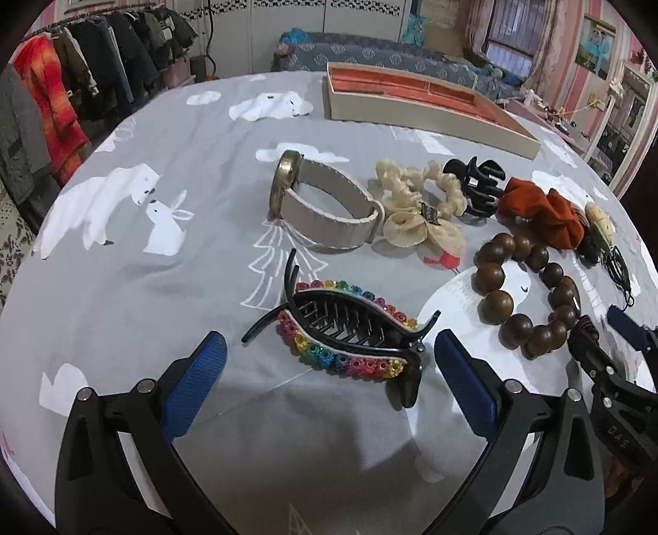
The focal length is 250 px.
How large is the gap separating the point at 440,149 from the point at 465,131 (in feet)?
0.235

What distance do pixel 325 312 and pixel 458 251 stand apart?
0.092m

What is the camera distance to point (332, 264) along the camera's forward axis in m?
0.146

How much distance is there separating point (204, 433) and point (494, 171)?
23.8 centimetres

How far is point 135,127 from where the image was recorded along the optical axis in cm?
25.1

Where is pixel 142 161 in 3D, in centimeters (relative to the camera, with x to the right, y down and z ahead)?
(-19.8, -10.7, 20.1)

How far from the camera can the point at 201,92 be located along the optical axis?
32.9 centimetres

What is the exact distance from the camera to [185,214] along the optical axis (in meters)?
0.162

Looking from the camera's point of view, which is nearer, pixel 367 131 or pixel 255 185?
pixel 255 185

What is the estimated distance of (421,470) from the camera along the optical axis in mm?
81

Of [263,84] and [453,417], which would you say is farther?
[263,84]

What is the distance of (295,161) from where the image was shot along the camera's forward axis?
149mm

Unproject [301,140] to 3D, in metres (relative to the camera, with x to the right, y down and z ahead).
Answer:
(-0.027, -0.120, 0.229)

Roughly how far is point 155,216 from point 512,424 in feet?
0.749

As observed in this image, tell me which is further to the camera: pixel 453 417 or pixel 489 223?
pixel 489 223

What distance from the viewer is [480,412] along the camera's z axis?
0.061 m

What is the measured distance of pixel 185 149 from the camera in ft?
0.706
